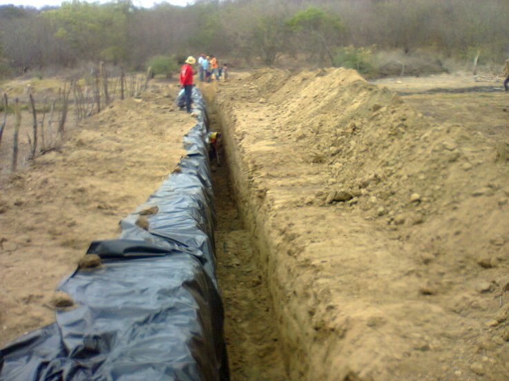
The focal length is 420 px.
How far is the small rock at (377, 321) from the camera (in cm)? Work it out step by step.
Edges: (366, 321), (385, 321)
True size ≈ 11.3 cm
Apparent size = 385 - 366 = 19 px
Depth = focal length * true size / apparent size = 420 * 11.3 / 19 = 249.8 cm
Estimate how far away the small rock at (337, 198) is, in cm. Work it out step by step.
Edges: (325, 200), (353, 195)
True size ≈ 30.3 cm
Apparent size = sqrt((353 - 325)^2 + (200 - 195)^2) = 28 px
Depth = focal length * true size / apparent size = 420 * 30.3 / 28 = 454.5 cm
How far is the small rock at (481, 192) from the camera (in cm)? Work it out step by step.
Edges: (472, 192), (493, 190)
True size ≈ 16.9 cm
Apparent size = sqrt((493 - 472)^2 + (192 - 190)^2) = 21 px
Depth = focal length * true size / apparent size = 420 * 16.9 / 21 = 338.0 cm
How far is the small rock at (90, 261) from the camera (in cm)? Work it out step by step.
Edges: (77, 262), (101, 261)
True size ≈ 16.9 cm
Apparent size = sqrt((101 - 77)^2 + (262 - 261)^2) = 24 px
Depth = focal length * true size / apparent size = 420 * 16.9 / 24 = 295.7 cm
